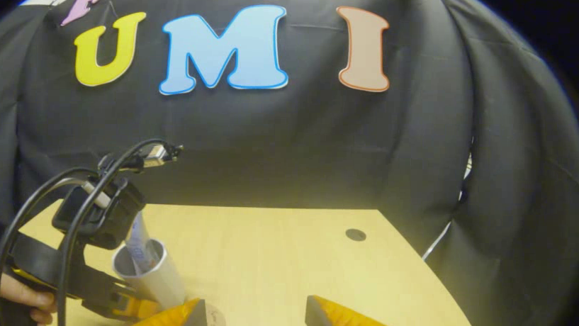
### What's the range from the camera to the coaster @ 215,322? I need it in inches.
Around 8.8 in.

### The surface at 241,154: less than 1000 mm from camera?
yep

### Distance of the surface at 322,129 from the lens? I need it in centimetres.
57.9 cm or so.

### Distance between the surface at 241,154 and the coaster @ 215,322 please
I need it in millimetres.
457 mm

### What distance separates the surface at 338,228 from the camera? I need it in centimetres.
I'd say 54.4 cm.

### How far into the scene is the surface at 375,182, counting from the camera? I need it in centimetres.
63.2 cm, roughly.

